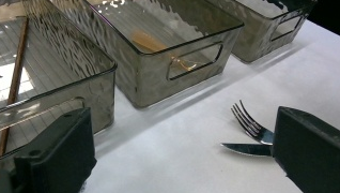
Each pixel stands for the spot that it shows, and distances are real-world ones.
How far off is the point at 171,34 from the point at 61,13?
0.616 ft

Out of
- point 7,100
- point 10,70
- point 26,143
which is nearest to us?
point 26,143

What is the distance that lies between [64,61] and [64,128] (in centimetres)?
24.3

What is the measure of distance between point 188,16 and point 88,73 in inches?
7.25

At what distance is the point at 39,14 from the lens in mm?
296

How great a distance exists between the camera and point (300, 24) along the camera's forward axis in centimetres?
40.6

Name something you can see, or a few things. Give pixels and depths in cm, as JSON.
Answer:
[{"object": "fork tines", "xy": [250, 124], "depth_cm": 26.9}]

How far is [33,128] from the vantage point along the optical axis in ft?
0.718

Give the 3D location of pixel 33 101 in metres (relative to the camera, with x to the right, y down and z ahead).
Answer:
(-0.091, 0.003, 0.152)

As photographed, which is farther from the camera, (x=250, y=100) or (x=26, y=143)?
(x=250, y=100)

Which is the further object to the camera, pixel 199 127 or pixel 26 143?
pixel 199 127

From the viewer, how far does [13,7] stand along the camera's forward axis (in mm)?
337

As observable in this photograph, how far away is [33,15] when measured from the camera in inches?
12.51

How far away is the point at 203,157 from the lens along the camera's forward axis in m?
0.231

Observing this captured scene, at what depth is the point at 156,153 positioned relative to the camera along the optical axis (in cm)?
22.6

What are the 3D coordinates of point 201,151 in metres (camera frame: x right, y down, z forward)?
(0.032, 0.056, 0.235)

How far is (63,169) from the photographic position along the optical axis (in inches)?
2.75

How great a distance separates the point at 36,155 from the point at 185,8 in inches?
13.08
